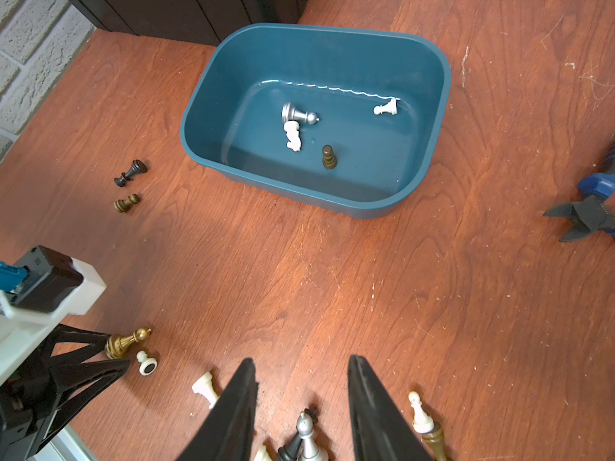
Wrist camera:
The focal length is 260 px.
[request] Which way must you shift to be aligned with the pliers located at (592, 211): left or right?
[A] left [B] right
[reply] B
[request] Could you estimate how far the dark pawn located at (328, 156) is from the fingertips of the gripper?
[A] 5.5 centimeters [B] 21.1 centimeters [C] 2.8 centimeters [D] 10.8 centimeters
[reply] B
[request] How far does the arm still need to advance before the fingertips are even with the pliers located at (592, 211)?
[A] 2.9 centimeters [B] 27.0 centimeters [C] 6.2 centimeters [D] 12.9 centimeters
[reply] D
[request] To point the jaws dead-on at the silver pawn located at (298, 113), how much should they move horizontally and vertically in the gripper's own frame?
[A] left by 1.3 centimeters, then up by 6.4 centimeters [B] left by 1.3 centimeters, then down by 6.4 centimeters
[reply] A
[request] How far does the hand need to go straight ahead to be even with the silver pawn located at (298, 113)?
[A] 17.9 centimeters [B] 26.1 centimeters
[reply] B
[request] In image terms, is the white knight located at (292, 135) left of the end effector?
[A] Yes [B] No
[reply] A
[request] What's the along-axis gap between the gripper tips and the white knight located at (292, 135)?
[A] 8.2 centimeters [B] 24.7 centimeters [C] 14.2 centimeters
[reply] B
